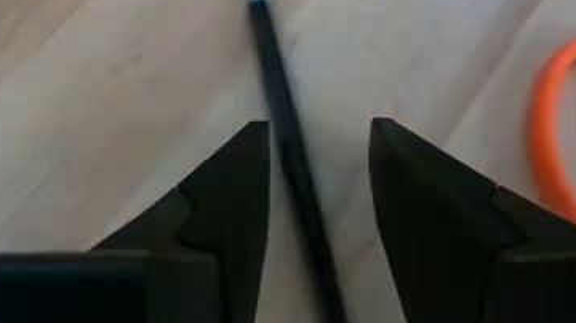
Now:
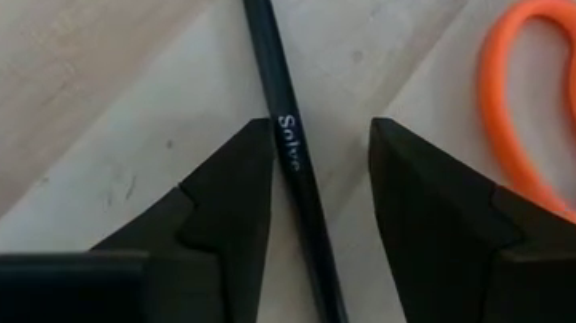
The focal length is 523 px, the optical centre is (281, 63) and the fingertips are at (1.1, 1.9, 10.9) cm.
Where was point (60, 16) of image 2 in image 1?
[110, 86]
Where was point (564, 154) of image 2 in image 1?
out of view
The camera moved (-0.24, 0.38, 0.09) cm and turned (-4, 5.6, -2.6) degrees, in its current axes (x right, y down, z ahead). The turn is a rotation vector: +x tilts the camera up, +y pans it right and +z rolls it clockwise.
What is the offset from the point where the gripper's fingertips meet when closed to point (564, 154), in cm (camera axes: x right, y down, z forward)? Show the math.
Same point in image 1: out of view, so can't triangulate
Estimated depth: about 10.8 cm
Right of the camera = (x - centre x) * depth / focal length = (564 - 281) * 10.8 / 523 = 5.8 cm
Down from the camera = (y - centre y) * depth / focal length = (154 - 63) * 10.8 / 523 = 1.9 cm
From the fingertips = (right, down, depth) - fingertips = (5.8, 1.9, 10.8) - (1.1, 1.9, 10.9) = (4.7, 0.0, -0.1) cm
Would closing now pinch that exact spot? maybe
